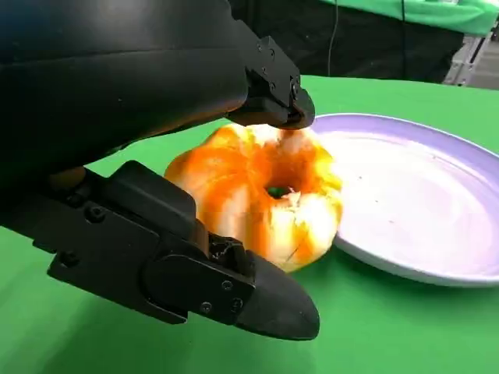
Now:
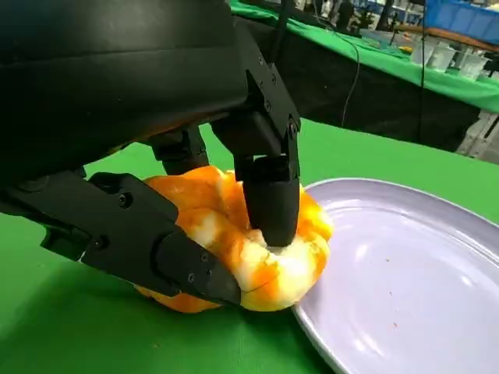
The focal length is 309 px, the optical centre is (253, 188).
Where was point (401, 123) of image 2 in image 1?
[387, 61]
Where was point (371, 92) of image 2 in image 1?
[353, 34]
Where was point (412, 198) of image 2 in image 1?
[401, 129]
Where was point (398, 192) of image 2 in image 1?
[387, 126]
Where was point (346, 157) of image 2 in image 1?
[337, 102]
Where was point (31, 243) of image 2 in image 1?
hidden
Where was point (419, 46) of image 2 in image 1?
out of view
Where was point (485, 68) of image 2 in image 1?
out of view
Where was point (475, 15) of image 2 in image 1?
out of view
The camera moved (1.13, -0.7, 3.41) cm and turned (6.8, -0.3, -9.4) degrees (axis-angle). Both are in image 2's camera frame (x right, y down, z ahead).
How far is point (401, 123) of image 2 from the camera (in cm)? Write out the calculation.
Match in image 1: (387, 61)
Lens distortion: small
With the camera's turn undone = (387, 61) rotated by (-6.8, 0.3, 9.4) degrees = (399, 124)
Parallax in x = 399 - 401 = -2 px, too small to triangulate
Depth by eye ~ 87.1 cm
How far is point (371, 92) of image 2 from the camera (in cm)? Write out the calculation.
Match in image 1: (353, 34)
Lens distortion: small
With the camera's turn undone = (353, 34) rotated by (-6.8, 0.3, 9.4) degrees = (370, 94)
Parallax in y = 94 - 92 = 2 px, too small to triangulate
Depth by eye ~ 83.7 cm
